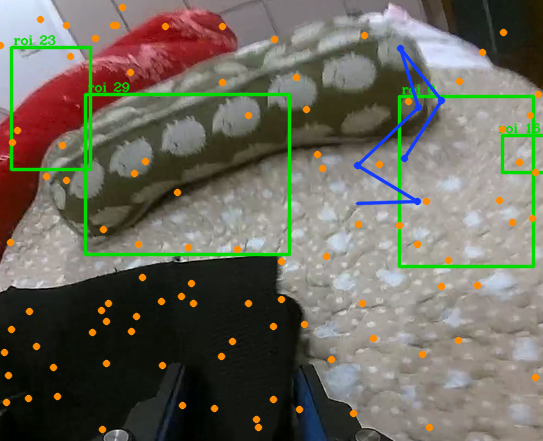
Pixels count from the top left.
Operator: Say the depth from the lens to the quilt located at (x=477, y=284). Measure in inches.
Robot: About 5.9 inches from the camera.
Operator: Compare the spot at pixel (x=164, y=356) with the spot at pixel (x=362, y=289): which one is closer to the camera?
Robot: The spot at pixel (x=164, y=356), by the look of it.
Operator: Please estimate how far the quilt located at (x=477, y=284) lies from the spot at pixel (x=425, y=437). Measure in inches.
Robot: Roughly 3.3 inches in a straight line.
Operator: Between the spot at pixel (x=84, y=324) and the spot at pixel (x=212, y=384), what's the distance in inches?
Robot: Around 3.2 inches, point to point.
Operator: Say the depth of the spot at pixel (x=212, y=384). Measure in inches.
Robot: 4.4 inches or so.
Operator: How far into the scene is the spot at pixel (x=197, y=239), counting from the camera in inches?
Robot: The spot at pixel (x=197, y=239) sits about 10.5 inches away.
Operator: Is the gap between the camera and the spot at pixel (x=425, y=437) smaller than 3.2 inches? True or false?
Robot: false
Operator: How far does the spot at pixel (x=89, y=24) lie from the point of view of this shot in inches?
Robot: Estimated at 70.8 inches.
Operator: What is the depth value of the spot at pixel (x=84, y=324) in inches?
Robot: Estimated at 5.7 inches.
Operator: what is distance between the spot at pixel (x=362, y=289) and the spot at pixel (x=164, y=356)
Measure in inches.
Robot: Straight line: 4.3 inches.
